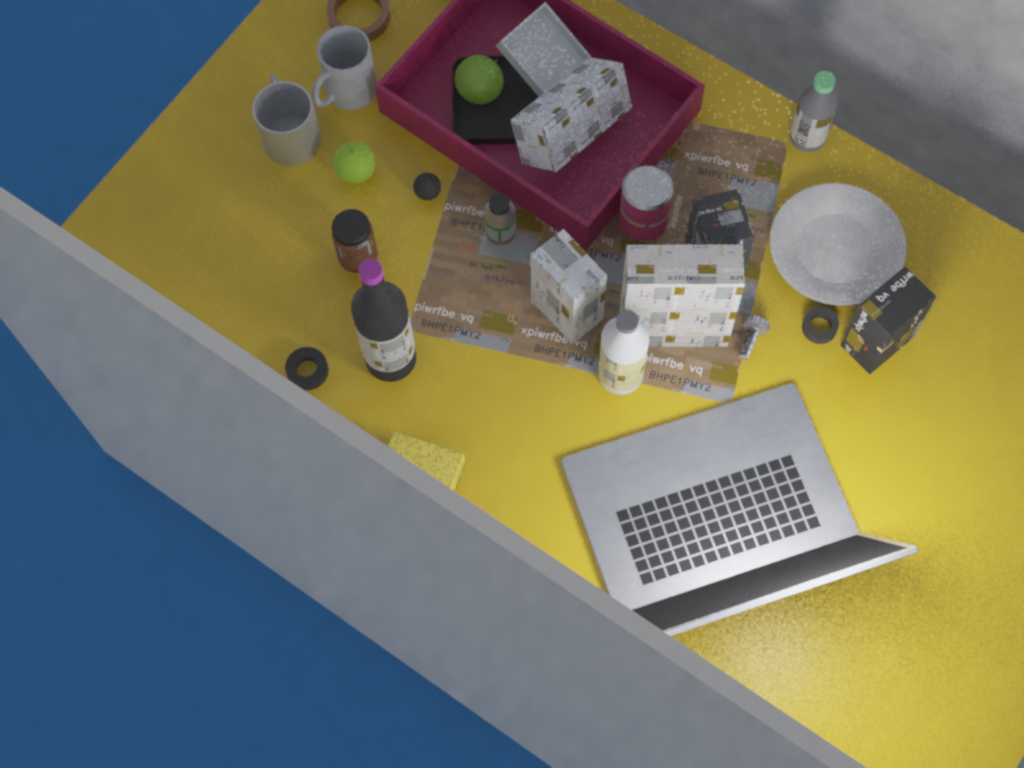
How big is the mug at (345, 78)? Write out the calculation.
Actual span ≈ 12.6 cm
Opposite edges: (342, 108), (351, 26)
Span in pixels = √((351 − 342)² + (108 − 26)²) = 82 px
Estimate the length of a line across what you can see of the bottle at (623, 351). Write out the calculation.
Actual span ≈ 6.3 cm
Opposite edges: (600, 349), (646, 354)
Span in pixels = √((646 − 600)² + (354 − 349)²) = 46 px
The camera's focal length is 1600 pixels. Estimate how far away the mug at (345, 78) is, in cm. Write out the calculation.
Distance = focal length × actual span / span in pixels = 1600 × 12.6 / 82 = 245.9 cm
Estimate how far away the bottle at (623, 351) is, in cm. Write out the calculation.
Distance = focal length × actual span / span in pixels = 1600 × 6.3 / 46 = 219.1 cm
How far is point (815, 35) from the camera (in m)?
2.633
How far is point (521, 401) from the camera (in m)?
2.313
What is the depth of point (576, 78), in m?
2.400
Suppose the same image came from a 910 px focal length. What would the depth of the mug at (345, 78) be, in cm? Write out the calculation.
Distance = focal length × actual span / span in pixels = 910 × 12.6 / 82 = 139.8 cm
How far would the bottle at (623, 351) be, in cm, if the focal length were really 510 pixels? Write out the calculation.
Distance = focal length × actual span / span in pixels = 510 × 6.3 / 46 = 69.8 cm
